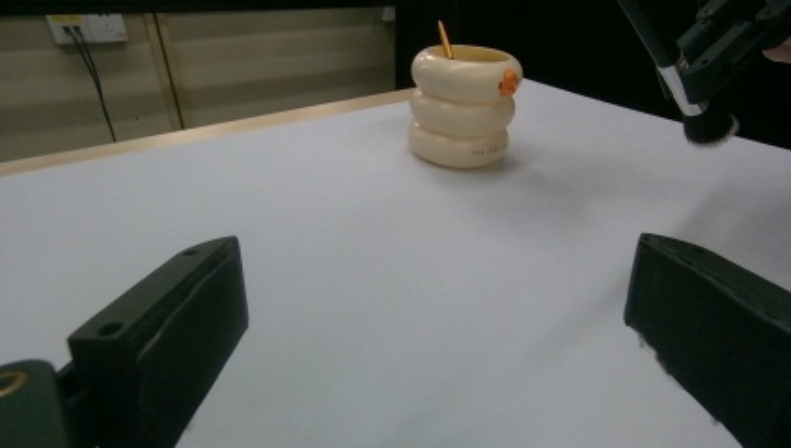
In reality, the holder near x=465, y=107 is 0.09 meters wide.
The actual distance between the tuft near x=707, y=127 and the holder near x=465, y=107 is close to 0.18 meters.
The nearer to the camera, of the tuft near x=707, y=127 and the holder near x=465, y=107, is the tuft.
